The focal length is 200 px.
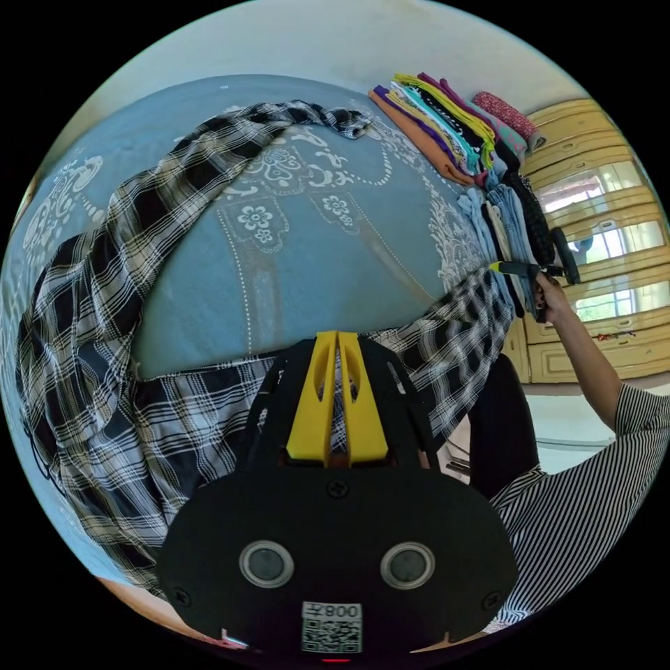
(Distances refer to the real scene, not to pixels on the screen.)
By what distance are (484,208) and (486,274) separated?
20.5 cm

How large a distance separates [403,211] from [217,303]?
0.32 m

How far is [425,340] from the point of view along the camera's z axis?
26.2 centimetres

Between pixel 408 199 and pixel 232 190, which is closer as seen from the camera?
pixel 232 190

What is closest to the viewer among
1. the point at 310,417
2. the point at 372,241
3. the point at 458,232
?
the point at 310,417

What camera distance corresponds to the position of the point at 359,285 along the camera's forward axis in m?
0.23

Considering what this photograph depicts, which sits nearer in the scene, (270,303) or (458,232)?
(270,303)

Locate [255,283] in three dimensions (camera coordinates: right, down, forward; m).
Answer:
(-0.081, -0.056, 0.176)

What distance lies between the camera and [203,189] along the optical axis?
5.83 inches

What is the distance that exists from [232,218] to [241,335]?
0.13 meters

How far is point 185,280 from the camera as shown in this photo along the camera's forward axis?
0.14 m

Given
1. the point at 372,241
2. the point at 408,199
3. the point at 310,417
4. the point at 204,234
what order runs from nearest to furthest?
the point at 310,417
the point at 204,234
the point at 372,241
the point at 408,199

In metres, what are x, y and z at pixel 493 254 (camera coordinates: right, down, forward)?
(0.432, -0.241, 0.411)

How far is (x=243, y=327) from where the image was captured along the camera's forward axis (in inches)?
6.63

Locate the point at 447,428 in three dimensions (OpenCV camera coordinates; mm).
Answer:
(174, 138, 266)

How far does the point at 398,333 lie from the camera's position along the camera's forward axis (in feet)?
0.79

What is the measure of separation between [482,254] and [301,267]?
20.28 inches

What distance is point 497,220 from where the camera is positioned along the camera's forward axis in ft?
1.18

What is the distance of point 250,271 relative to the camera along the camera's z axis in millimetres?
175

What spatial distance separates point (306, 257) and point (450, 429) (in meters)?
0.33

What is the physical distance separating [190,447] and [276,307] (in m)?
0.16

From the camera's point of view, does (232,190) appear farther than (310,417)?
Yes

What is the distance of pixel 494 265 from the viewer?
0.40m
